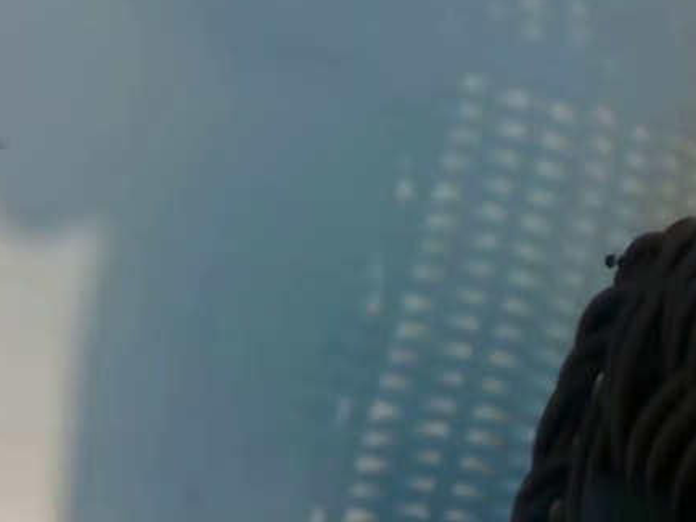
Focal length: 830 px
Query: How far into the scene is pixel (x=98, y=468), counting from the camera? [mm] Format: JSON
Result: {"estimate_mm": 184}
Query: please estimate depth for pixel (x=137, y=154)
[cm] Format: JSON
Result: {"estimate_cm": 17.4}
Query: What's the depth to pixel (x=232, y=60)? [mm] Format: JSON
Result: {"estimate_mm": 176}
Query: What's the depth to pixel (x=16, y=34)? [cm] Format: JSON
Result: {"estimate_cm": 16.2}
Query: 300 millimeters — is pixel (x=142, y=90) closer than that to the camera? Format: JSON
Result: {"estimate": true}
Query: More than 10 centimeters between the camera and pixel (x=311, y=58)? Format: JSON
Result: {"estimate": true}
